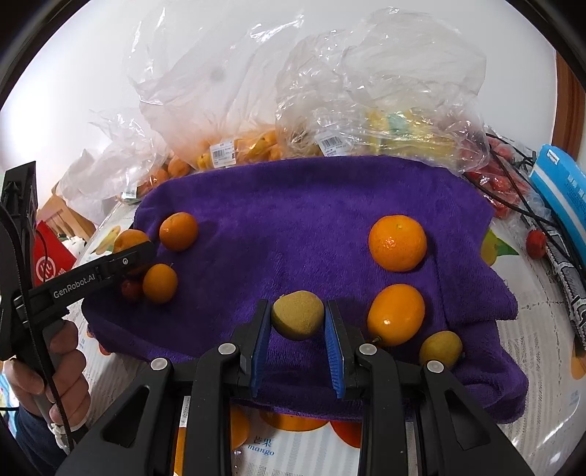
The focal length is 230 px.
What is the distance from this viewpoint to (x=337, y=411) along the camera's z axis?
76 mm

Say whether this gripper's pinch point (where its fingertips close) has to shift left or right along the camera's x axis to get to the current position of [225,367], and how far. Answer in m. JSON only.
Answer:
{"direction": "left", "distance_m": 0.026}

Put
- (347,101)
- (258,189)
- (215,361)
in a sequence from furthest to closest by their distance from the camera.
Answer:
(258,189) → (347,101) → (215,361)

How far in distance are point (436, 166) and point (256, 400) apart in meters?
0.224

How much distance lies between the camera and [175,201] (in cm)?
26.0

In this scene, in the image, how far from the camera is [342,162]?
0.674 feet

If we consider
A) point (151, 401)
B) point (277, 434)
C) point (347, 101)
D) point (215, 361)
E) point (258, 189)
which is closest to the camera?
point (151, 401)

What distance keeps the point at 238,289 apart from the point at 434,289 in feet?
0.462

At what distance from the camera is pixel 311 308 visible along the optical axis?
110 mm

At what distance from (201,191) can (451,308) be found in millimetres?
275

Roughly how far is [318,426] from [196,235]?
0.640 ft

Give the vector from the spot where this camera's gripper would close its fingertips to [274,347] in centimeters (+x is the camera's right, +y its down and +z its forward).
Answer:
(-1.5, 2.5, 0.1)

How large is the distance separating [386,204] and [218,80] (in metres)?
0.209

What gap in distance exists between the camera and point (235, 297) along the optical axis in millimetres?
162

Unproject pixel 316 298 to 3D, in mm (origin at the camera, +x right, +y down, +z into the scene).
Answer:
(10, 26, 116)

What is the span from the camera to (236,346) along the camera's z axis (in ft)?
0.260

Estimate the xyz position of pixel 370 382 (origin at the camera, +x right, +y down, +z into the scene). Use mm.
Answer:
(24, 43, 62)

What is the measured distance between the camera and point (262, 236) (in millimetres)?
201

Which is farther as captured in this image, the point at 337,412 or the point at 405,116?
the point at 405,116

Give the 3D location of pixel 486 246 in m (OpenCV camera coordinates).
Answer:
(0.163, -0.002, 0.143)

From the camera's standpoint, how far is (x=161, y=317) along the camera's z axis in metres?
0.161

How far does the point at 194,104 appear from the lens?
0.197m

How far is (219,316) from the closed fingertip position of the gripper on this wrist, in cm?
6.4

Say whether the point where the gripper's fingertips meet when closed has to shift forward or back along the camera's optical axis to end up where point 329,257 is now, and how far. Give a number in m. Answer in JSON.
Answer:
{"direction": "forward", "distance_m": 0.041}

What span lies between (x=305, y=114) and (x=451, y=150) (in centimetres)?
15.3

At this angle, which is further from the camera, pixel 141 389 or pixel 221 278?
pixel 221 278

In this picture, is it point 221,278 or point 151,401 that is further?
point 221,278
